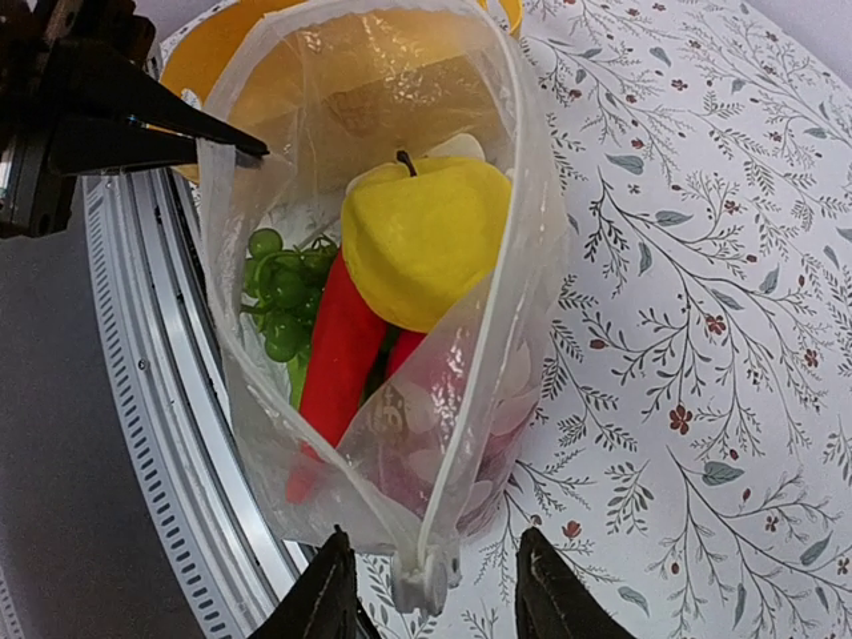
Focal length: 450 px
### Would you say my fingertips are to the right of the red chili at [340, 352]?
yes

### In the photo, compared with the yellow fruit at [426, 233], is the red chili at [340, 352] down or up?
down

